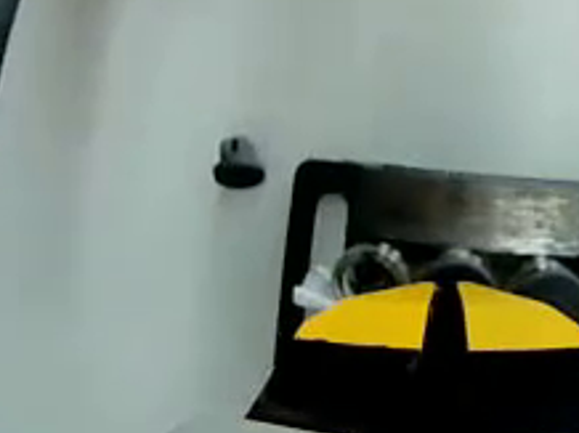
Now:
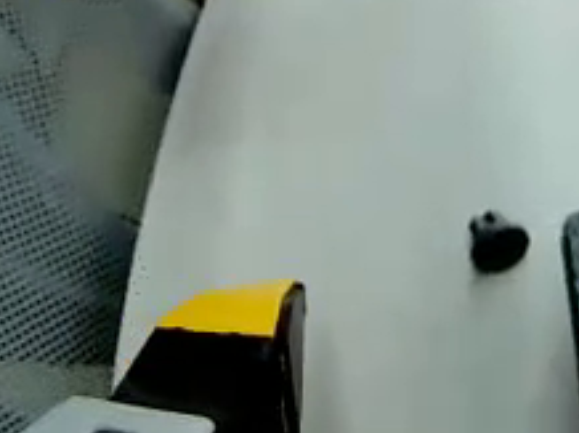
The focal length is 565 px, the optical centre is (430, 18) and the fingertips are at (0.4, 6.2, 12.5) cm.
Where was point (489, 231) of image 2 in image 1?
[229, 160]
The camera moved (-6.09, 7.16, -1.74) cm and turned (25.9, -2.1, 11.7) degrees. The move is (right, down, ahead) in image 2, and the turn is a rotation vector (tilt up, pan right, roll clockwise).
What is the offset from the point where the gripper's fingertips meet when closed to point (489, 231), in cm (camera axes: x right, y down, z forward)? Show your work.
In image 1: (229, 160)
Lens distortion: significant, but it mostly cancels in the depth
Corrected for the turn = (229, 160) rotated by (-25.9, 2.1, -11.7) degrees = (271, 538)
Disparity in y = 538 - 231 = 307 px
Pixels from centre = 538 - 18 = 520 px
Depth = (focal length · move down - pixels from centre · move ahead) / disparity = (565 · 7.16 - 520 · (-1.74)) / 307 = (4045.4 - (-904.8)) / 307 = 4950.2 / 307 = 16.1 cm
Right of the camera ≈ 1.8 cm
Down from the camera ≈ 6.4 cm
Offset = (right, down, depth) - fingertips = (1.8, 6.4, 16.1) - (0.4, 6.2, 12.5) = (1.4, 0.2, 3.6) cm
Between the fingers? no
